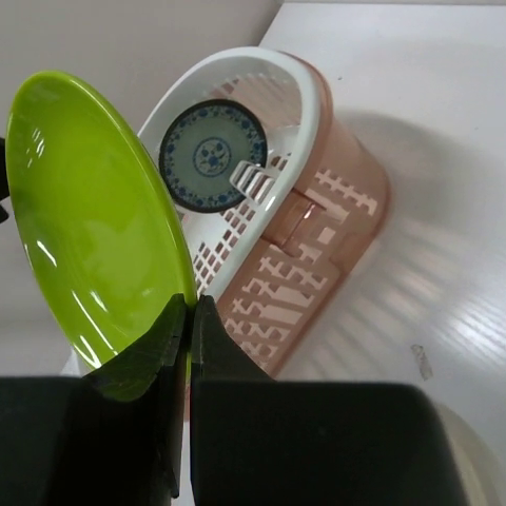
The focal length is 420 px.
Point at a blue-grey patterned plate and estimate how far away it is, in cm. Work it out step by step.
Location: (215, 134)
Endpoints: (180, 204), (242, 105)
Size in pixels = √((242 − 180)² + (204 − 105)²) = 117 px
Real size ≈ 15.1 cm
Distance from the camera = focal length × real size / size in pixels = 420 × 15.1 / 117 = 54.2 cm
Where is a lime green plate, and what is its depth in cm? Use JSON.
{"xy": [96, 216], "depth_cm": 20.7}
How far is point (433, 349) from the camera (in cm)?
34.5
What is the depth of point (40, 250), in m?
0.241
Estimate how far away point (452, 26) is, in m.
0.429
